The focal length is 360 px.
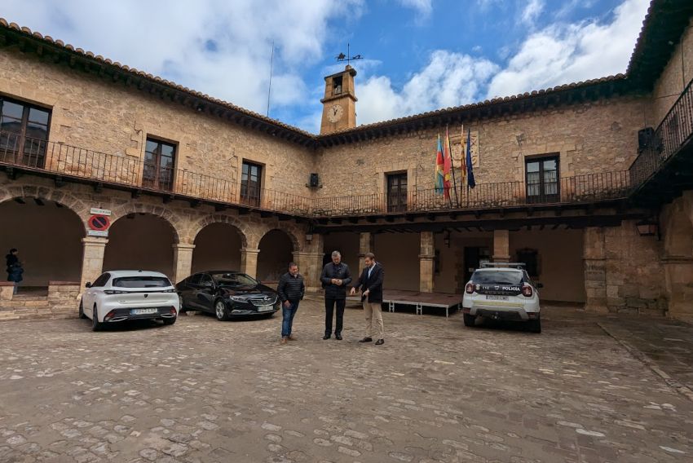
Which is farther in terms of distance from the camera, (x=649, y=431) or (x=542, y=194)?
(x=542, y=194)

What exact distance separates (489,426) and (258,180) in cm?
1447

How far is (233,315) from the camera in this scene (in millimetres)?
9305

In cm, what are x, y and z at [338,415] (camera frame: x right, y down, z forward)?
(-7, 177, 343)

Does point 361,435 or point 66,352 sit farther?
point 66,352

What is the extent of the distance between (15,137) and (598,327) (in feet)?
54.6

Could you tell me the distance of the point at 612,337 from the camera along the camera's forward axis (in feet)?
24.6

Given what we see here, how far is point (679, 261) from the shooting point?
10125 mm

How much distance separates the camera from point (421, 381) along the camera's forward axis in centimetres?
452

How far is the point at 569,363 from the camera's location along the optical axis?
214 inches

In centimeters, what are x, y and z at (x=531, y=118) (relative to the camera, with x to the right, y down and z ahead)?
(685, -417, 1316)

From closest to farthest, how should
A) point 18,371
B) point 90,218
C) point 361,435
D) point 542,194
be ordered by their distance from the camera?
point 361,435 < point 18,371 < point 90,218 < point 542,194

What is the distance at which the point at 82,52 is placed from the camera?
10.7 metres

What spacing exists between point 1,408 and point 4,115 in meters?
10.5

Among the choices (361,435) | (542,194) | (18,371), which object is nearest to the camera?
(361,435)

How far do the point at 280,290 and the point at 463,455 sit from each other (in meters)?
4.59

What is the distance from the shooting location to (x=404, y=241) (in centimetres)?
1831

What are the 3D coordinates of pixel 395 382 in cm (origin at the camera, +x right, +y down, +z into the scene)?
(62, 189, 445)

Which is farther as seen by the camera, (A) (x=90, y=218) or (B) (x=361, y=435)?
(A) (x=90, y=218)

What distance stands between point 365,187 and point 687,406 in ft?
44.4

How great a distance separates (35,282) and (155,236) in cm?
426

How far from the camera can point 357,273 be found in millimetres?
18891

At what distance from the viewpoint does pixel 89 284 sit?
8.47 m
